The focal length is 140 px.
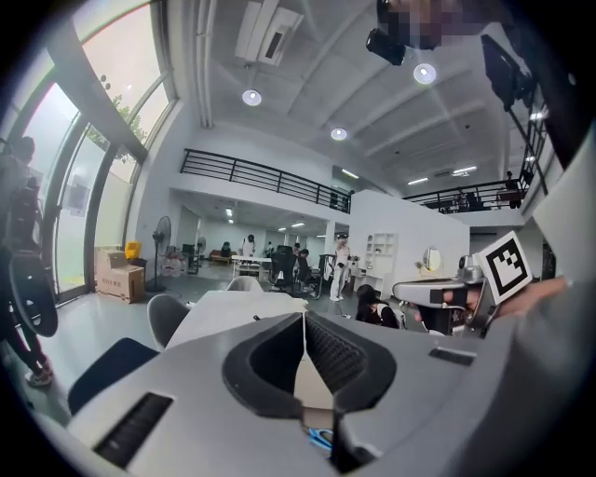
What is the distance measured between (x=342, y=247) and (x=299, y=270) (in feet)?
3.718

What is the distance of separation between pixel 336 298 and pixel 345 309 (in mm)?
464

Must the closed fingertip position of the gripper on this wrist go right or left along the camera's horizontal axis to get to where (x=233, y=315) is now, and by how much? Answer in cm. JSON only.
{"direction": "left", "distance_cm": 35.9}

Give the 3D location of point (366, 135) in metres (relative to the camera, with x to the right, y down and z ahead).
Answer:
(2.574, -4.069, 4.403)

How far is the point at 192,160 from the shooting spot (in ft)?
10.601

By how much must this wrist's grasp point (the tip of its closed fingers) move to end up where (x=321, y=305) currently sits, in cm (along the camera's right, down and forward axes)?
(45.7, 134.1, 272.3)

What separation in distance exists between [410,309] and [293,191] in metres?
4.710

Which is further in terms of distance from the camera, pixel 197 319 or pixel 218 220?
pixel 218 220

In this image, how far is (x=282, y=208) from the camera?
4.172 meters

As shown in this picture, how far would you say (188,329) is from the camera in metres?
0.429

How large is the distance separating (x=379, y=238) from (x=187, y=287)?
515.2 cm

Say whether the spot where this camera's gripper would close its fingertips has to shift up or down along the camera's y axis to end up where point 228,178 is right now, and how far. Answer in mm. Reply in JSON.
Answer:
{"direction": "up", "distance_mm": 1902}

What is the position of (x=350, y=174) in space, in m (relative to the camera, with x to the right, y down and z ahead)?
(2.238, -2.909, 5.691)

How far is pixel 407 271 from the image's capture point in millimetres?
3118

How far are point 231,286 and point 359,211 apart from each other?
15.227 ft

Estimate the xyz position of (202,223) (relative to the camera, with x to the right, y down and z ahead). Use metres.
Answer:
(-4.495, -0.790, 5.695)

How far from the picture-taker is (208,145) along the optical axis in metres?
3.383

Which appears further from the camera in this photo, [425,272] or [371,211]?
[371,211]

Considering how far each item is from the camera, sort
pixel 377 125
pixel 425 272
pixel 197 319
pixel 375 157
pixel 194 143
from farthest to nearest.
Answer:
1. pixel 375 157
2. pixel 377 125
3. pixel 194 143
4. pixel 425 272
5. pixel 197 319

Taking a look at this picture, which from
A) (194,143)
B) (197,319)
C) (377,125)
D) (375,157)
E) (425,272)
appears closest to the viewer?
(197,319)

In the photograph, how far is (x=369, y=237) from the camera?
13.879 feet

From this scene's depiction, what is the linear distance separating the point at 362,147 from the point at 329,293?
5.910 metres

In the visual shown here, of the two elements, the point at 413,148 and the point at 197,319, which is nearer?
the point at 197,319

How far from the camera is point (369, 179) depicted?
575.7 centimetres

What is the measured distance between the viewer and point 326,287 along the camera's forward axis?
416.5 centimetres

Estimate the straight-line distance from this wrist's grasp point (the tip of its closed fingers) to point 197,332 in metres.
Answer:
0.620

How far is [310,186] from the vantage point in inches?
183.13
